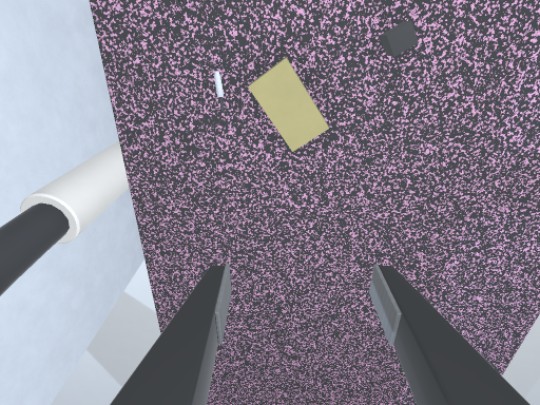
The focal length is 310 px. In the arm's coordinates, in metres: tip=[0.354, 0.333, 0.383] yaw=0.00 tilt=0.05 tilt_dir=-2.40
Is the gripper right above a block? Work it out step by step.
Block: pixel (288, 104)
Where the gripper would land: (291, 114)
Error right in the image ~ -0.003 m
Error up in the image ~ 0.011 m
Image right, in the arm's axes = (cos(yaw), sin(yaw)) = (cos(0.00), sin(0.00)) = (1.000, 0.000)
Image up, in the arm's axes = (-sin(yaw), cos(yaw)) = (0.000, 1.000)
Move = error right * image right + error up * image up = -0.003 * (1.000, 0.000) + 0.011 * (0.000, 1.000) = (-0.003, 0.011) m
Goal = tip + move = (0.354, 0.333) + (-0.003, 0.011) = (0.351, 0.344) m
Distance to move = sqrt((-0.003)**2 + 0.011**2) = 0.011 m
Lined up (within 0.02 m)? 0.011 < 0.02, so yes
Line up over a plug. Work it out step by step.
Plug: pixel (219, 89)
Where the gripper would land: (291, 114)
Error right in the image ~ -0.088 m
Error up in the image ~ 0.025 m
Image right, in the arm's axes = (cos(yaw), sin(yaw)) = (cos(0.00), sin(0.00)) = (1.000, 0.000)
Image up, in the arm's axes = (-sin(yaw), cos(yaw)) = (0.000, 1.000)
Move = error right * image right + error up * image up = -0.088 * (1.000, 0.000) + 0.025 * (0.000, 1.000) = (-0.088, 0.025) m
Goal = tip + move = (0.354, 0.333) + (-0.088, 0.025) = (0.266, 0.358) m
Distance to move = sqrt((-0.088)**2 + 0.025**2) = 0.091 m
Lined up to begin with (within 0.02 m)? 0.091 >= 0.02, so no
